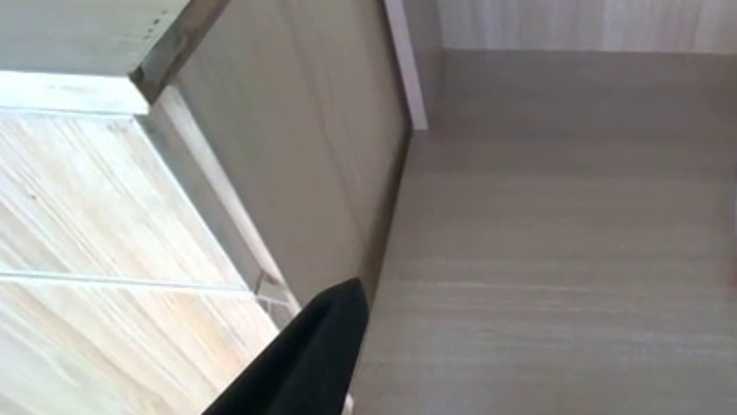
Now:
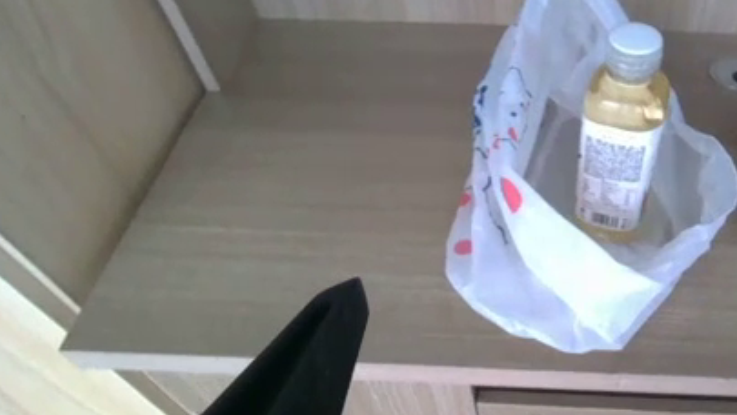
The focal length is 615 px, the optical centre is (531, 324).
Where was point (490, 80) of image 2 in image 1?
out of view
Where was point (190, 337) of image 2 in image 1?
[484, 408]
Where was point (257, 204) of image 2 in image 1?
[508, 256]
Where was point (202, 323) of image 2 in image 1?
[493, 391]
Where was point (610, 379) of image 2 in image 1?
out of view
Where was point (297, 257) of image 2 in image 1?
[569, 315]
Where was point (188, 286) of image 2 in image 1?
[464, 350]
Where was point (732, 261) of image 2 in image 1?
out of view
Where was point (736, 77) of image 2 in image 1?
out of view
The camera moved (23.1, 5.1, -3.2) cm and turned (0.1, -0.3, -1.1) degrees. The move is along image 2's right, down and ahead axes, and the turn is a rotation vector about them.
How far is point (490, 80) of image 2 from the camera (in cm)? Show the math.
Match in image 1: out of view, so can't triangulate
Depth: about 51.1 cm
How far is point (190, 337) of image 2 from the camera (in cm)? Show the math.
Match in image 1: (484, 408)
Lens distortion: small
Corrected for the turn = (484, 408) rotated by (-0.1, 0.3, 1.1) degrees = (486, 408)
Disparity in x = 486 - 190 = 296 px
Pixels from centre = 486 - 531 = -45 px
Depth = (focal length * move right - pixels from centre * move ahead) / disparity = (615 * 23.1 - (-45) * (-3.2)) / 296 = (14206.5 - 144) / 296 = 14062.5 / 296 = 47.5 cm
